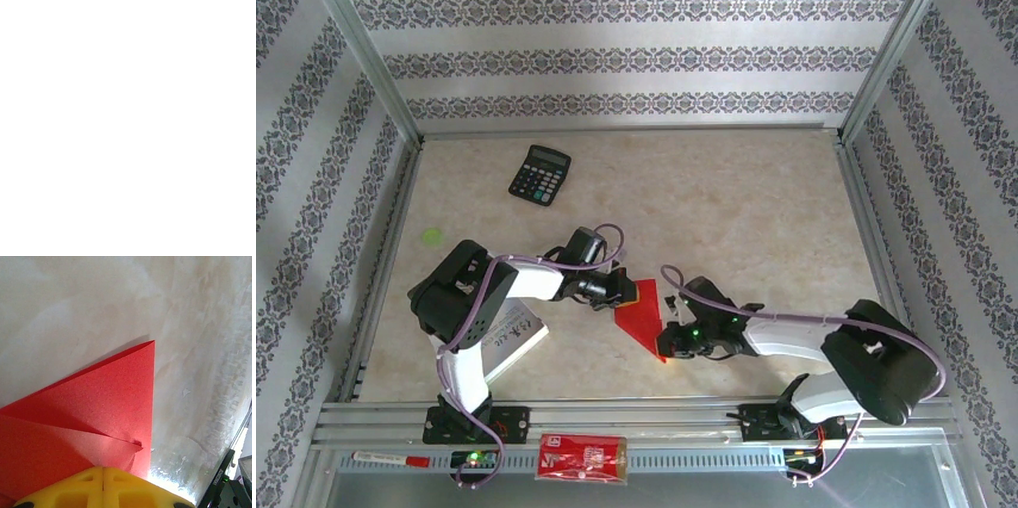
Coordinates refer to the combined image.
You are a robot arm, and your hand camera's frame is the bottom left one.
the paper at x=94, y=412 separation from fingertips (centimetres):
3.1
